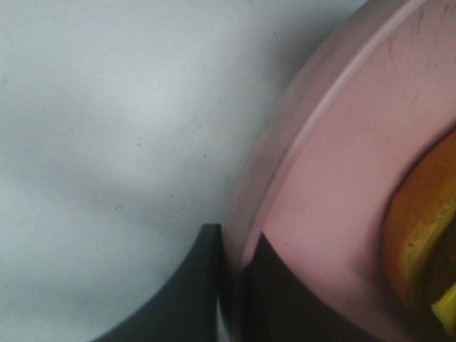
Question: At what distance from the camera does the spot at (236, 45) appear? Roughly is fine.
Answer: 180 millimetres.

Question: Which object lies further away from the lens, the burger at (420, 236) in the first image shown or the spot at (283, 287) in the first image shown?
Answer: The burger at (420, 236) in the first image shown.

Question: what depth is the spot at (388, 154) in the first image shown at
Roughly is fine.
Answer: 131 millimetres.

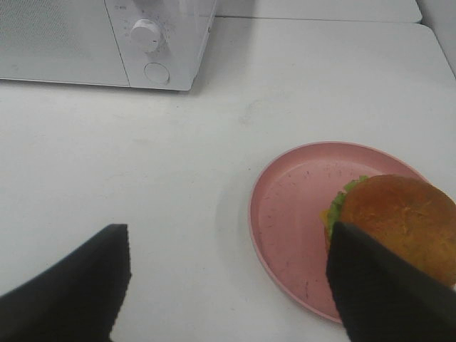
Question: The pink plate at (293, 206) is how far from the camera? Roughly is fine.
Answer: 406 millimetres.

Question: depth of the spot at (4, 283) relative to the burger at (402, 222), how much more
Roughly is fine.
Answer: 83 millimetres.

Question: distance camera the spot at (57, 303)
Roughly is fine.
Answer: 73 millimetres.

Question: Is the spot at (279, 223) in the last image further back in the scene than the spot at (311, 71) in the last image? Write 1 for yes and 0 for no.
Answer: 0

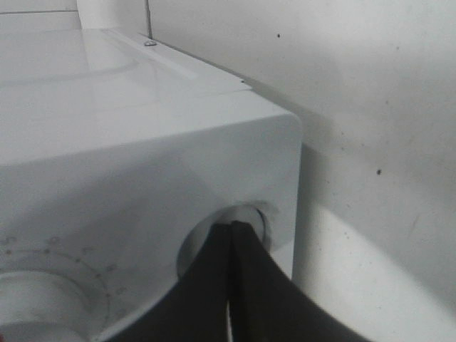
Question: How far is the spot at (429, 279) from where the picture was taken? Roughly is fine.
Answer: 104 millimetres.

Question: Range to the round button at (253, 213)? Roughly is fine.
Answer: 121 millimetres.

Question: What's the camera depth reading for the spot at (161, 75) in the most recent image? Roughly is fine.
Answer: 166 millimetres.

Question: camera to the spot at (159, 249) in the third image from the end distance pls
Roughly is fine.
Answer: 202 millimetres.

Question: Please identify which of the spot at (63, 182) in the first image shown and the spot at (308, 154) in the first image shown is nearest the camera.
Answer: The spot at (308, 154) in the first image shown.

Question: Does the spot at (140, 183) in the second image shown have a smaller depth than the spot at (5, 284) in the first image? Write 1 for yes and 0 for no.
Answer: 0

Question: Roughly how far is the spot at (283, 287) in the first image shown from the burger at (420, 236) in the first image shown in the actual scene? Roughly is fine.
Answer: 80 millimetres.

